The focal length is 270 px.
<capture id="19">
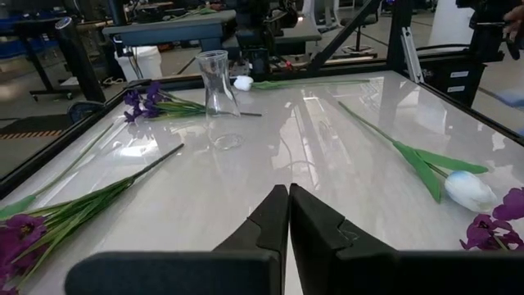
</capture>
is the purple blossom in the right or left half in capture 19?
right
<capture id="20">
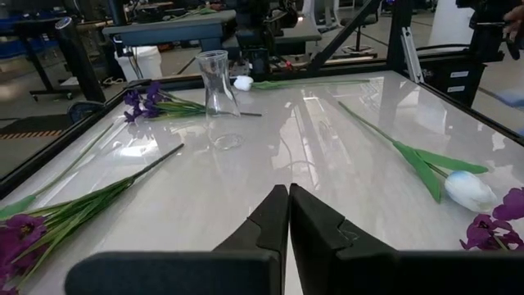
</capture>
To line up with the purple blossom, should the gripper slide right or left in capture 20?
right
